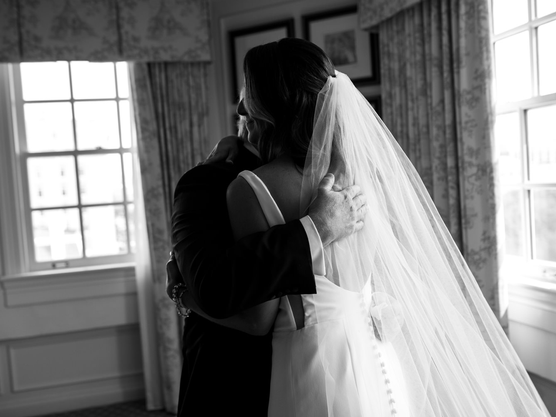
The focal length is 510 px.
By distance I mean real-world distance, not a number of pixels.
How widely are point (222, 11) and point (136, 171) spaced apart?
4.43 feet

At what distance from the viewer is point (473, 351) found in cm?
129

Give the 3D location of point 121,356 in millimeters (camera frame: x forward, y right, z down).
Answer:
(3764, -1163, 1096)

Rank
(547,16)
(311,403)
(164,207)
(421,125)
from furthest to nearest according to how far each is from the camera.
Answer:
(164,207) > (421,125) > (547,16) > (311,403)

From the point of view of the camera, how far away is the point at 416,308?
124 centimetres

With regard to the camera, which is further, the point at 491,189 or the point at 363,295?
the point at 491,189

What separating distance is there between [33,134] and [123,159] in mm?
657

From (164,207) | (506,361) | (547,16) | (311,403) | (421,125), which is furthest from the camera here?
(164,207)

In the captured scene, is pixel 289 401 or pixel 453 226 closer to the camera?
pixel 289 401

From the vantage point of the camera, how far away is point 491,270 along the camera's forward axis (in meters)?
2.50

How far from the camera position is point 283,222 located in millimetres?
1098

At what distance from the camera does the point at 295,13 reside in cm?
359

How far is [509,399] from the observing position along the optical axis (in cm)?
128

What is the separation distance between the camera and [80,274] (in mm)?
3597

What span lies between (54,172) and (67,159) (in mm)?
132

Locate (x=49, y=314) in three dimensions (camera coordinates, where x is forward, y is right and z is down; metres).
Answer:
(3.57, -1.61, 0.75)

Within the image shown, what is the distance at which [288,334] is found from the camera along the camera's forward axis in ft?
3.83

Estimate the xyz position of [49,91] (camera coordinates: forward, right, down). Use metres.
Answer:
(3.70, -1.67, -0.86)

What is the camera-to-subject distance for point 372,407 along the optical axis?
114 centimetres

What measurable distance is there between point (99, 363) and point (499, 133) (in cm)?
309

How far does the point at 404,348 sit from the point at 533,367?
5.27 feet

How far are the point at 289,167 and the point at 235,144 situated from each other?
310 millimetres

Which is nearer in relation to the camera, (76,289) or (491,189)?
(491,189)
